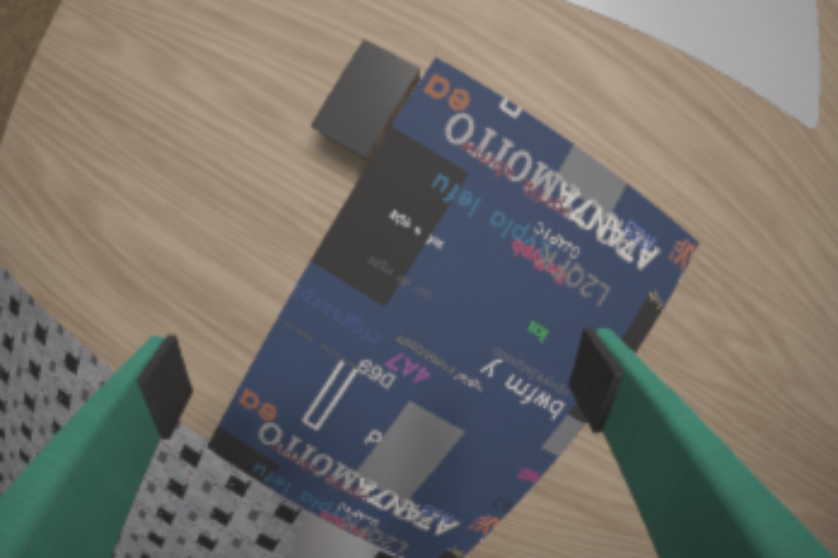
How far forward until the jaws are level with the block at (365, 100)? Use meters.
The block at (365, 100) is 0.140 m ahead.

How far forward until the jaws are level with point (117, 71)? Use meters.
Point (117, 71) is 0.187 m ahead.

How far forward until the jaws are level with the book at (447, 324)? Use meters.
The book at (447, 324) is 0.093 m ahead.

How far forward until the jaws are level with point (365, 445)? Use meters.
Point (365, 445) is 0.077 m ahead.

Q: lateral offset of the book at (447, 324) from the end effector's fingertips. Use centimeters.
Estimate: 3.2 cm to the right.

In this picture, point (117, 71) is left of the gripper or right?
Easy: left.

